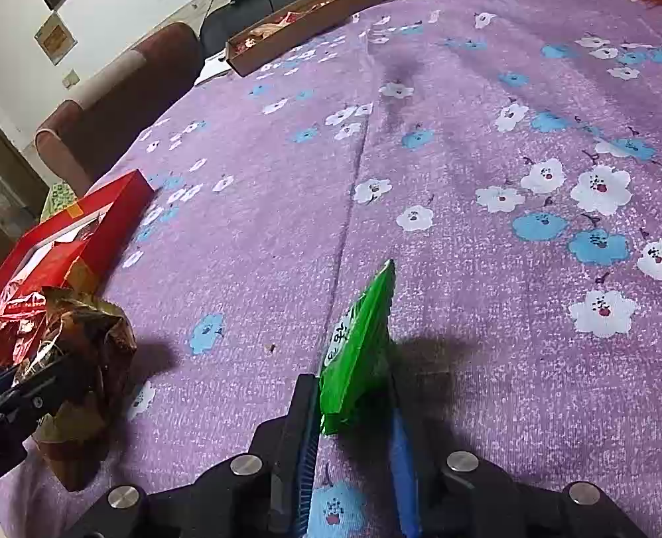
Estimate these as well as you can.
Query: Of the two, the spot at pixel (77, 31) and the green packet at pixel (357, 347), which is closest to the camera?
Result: the green packet at pixel (357, 347)
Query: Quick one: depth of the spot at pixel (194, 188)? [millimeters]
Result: around 330 millimeters
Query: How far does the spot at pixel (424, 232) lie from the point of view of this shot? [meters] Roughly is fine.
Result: around 0.17 meters
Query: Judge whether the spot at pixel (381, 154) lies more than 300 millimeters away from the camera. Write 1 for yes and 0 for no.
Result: 0
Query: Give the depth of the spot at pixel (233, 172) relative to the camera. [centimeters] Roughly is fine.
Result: around 31 centimeters
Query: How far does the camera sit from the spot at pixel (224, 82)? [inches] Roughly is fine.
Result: around 23 inches
